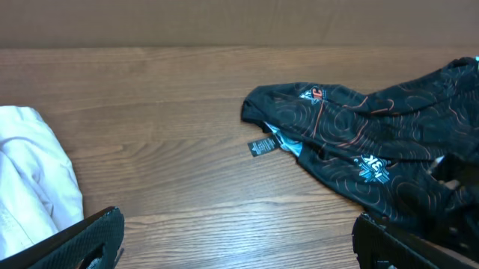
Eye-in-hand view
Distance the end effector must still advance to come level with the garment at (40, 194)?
16.9cm

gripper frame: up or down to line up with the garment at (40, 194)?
down

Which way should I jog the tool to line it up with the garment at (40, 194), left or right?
left

